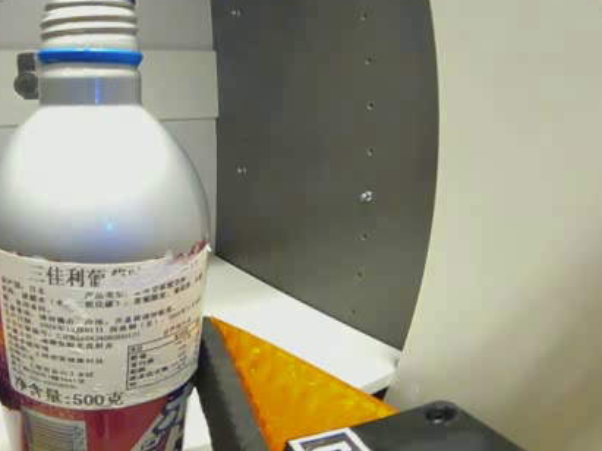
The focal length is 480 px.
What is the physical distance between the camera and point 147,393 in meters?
0.108

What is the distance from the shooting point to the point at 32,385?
0.319ft

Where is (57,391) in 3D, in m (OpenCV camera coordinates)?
(-0.052, 0.049, 0.097)

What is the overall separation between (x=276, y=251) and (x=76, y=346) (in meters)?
0.296

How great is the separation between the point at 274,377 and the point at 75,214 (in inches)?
2.83

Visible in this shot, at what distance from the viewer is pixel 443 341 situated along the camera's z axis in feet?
0.822

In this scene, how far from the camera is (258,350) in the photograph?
0.436ft

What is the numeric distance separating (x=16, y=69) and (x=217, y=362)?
0.333m

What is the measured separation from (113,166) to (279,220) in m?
0.288

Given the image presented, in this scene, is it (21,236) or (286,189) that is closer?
(21,236)

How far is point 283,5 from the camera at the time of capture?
1.065 ft

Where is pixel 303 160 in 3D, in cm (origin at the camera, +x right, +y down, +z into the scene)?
(0.2, -5.3, 34.5)

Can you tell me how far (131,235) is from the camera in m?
0.091

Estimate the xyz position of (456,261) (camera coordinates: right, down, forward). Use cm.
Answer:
(8.6, 2.6, 24.4)

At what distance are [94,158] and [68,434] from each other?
0.084 metres

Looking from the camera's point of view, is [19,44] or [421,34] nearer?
[421,34]

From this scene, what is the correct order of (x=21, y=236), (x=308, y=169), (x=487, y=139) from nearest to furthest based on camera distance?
(x=21, y=236) → (x=487, y=139) → (x=308, y=169)

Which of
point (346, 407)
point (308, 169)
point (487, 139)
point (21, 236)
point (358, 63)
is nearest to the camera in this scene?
point (21, 236)

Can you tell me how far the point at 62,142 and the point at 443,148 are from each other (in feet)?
0.664

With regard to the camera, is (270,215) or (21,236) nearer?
(21,236)

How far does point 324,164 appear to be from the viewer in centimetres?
32.7

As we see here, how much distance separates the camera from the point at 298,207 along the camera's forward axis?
1.176ft

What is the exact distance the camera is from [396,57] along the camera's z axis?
259 mm
